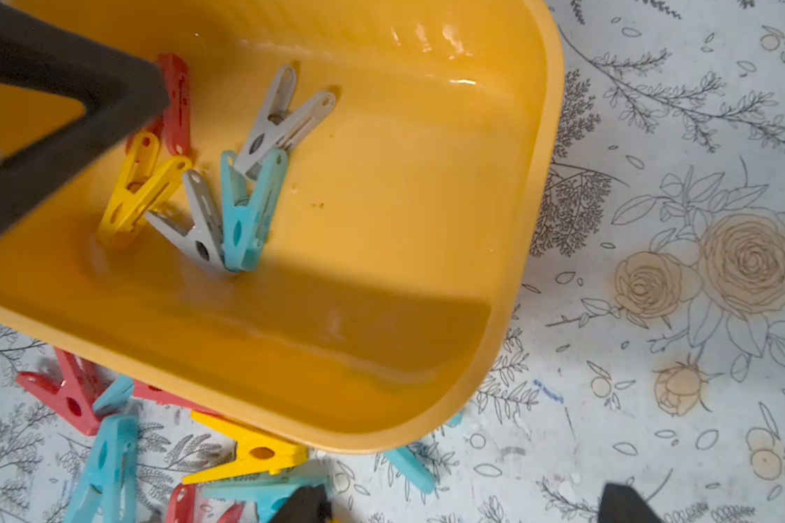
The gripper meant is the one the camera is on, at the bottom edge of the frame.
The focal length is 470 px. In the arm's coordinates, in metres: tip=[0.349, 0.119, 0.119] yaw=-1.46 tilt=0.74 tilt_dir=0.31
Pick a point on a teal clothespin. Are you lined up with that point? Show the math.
Teal clothespin: pixel (104, 486)
Spot straight below the gripper: (508, 442)
Offset right in the picture ≈ -0.183 m
Offset up in the picture ≈ -0.022 m
Picture right, in the arm's axes = (cos(yaw), sin(yaw)) = (cos(-1.46), sin(-1.46)) = (0.111, -0.994)
Picture up, in the arm's axes = (-sin(yaw), cos(yaw)) = (0.994, 0.111)
Move = offset right × picture right + offset up × picture up = -0.183 × (0.111, -0.994) + (-0.022) × (0.994, 0.111) = (-0.042, 0.179) m
Target = tip + move = (0.349, 0.119) + (-0.042, 0.179) = (0.307, 0.298) m
Length of the move = √((-0.042)² + 0.179²) = 0.184 m
Lined up (within 0.02 m)? 0.184 ≥ 0.02, so no
